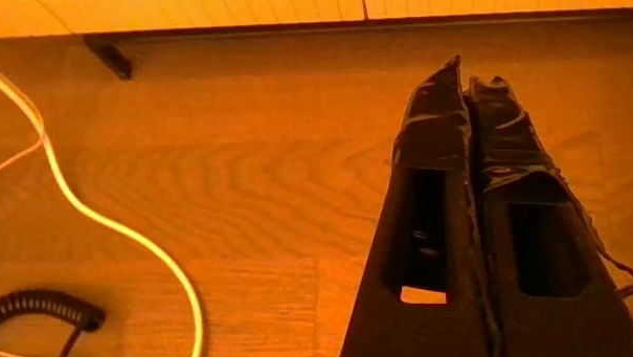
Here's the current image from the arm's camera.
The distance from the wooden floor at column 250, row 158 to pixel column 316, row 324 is 209 mm.
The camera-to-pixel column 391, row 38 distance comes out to 848 mm.
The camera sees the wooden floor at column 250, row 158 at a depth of 834 mm.
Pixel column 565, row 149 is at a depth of 775 mm.
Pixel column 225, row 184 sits 830 mm from the camera.
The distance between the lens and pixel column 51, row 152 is 832 mm.
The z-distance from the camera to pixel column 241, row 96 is 858 mm.
